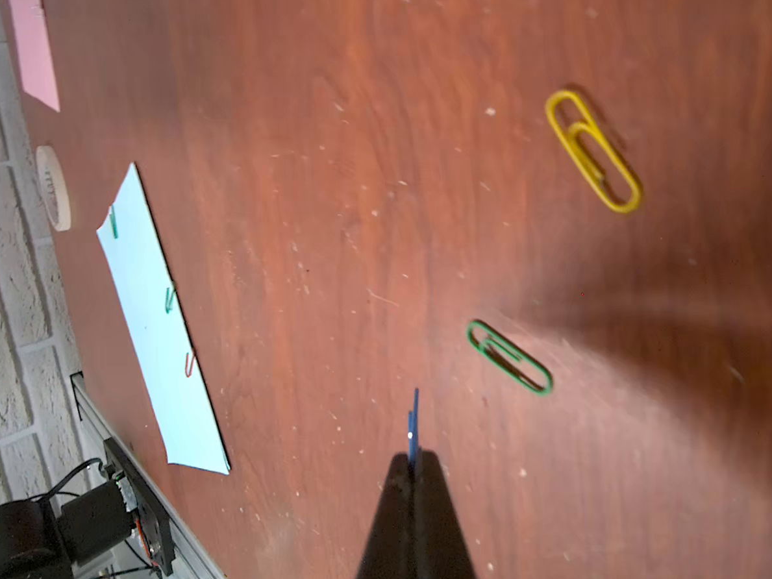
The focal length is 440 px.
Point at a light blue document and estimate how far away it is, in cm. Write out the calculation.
Position in the image: (129, 235)
Edge pixels: (116, 196), (200, 468)
Span in the image = sqrt((200 - 116)^2 + (468 - 196)^2) = 285 px
True span ≈ 20.5 cm
Distance from the camera = focal length * true span / span in the image = 440 * 20.5 / 285 = 31.6 cm
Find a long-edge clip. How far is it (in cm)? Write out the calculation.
Position in the image: (584, 125)
Edge pixels: (553, 93), (632, 210)
Span in the image = sqrt((632 - 553)^2 + (210 - 93)^2) = 141 px
True span ≈ 3.0 cm
Distance from the camera = focal length * true span / span in the image = 440 * 3.0 / 141 = 9.4 cm
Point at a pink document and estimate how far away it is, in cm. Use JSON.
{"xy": [38, 76], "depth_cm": 45.4}
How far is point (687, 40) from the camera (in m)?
0.082
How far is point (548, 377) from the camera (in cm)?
11.4
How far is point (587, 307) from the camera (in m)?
0.104
